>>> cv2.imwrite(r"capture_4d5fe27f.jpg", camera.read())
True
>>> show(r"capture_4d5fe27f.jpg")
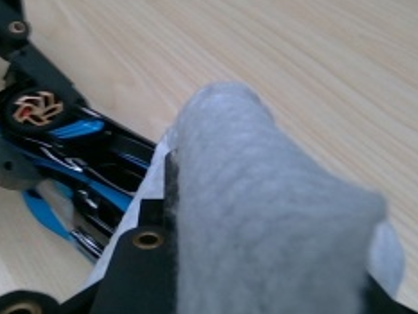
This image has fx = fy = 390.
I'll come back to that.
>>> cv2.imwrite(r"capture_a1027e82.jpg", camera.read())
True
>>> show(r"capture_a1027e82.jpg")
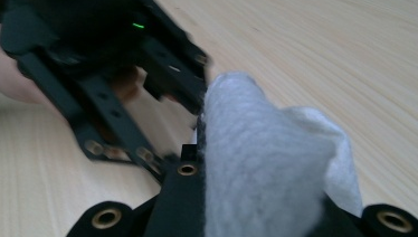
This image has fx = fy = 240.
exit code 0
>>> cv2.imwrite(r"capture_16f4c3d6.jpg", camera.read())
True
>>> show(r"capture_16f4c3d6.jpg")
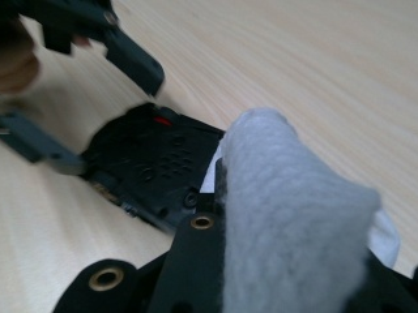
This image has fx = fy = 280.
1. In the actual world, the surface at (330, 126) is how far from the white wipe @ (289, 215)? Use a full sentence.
Going straight from the surface at (330, 126) to the white wipe @ (289, 215) covers 170 millimetres.
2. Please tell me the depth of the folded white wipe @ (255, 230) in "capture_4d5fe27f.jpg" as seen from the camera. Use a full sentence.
From the lens, the folded white wipe @ (255, 230) in "capture_4d5fe27f.jpg" is about 67 millimetres away.
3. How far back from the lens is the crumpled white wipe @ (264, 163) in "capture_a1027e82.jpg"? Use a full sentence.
The camera sees the crumpled white wipe @ (264, 163) in "capture_a1027e82.jpg" at a depth of 66 millimetres.
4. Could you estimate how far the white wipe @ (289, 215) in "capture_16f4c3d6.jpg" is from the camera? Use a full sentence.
Along the camera's viewing axis, the white wipe @ (289, 215) in "capture_16f4c3d6.jpg" is 63 millimetres out.
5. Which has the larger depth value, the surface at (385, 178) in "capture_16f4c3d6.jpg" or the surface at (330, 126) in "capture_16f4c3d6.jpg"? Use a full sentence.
Looking at the surface at (385, 178) in "capture_16f4c3d6.jpg" and the surface at (330, 126) in "capture_16f4c3d6.jpg", the one further back is the surface at (330, 126) in "capture_16f4c3d6.jpg".
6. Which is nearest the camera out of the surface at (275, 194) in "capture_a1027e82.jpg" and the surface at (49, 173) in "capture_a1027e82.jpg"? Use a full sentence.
Checking the surface at (275, 194) in "capture_a1027e82.jpg" against the surface at (49, 173) in "capture_a1027e82.jpg", the one with less depth is the surface at (275, 194) in "capture_a1027e82.jpg".
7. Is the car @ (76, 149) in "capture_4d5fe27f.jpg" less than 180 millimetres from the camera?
yes
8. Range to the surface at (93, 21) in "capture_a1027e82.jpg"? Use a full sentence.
The depth at the surface at (93, 21) in "capture_a1027e82.jpg" is 109 millimetres.
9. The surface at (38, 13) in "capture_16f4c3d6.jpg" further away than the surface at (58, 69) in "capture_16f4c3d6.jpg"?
no
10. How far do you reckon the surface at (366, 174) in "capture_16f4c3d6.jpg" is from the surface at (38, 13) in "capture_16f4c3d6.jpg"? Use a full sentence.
The distance from the surface at (366, 174) in "capture_16f4c3d6.jpg" to the surface at (38, 13) in "capture_16f4c3d6.jpg" is 218 millimetres.
